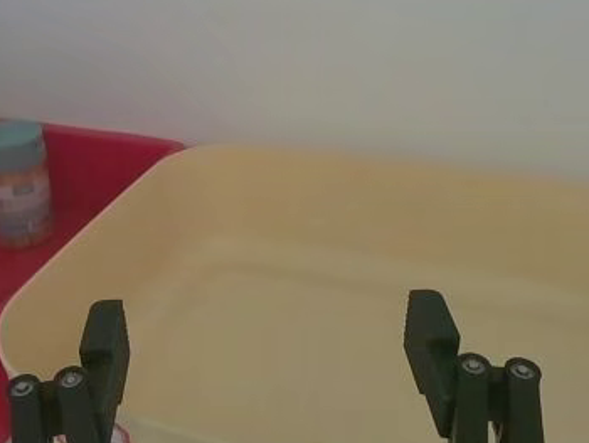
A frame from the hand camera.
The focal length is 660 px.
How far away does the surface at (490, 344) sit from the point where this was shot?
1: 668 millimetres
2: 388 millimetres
2
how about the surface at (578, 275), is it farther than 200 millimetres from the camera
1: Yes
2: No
1
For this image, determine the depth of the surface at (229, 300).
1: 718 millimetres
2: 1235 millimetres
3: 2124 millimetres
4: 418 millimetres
4
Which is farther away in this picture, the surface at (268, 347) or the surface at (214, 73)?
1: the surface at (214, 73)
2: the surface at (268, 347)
1
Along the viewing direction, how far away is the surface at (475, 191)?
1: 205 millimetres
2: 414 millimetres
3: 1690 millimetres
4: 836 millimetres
2
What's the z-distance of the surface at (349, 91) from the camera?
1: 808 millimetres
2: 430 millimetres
2
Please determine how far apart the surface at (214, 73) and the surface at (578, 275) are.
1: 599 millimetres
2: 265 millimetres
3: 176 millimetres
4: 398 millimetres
2
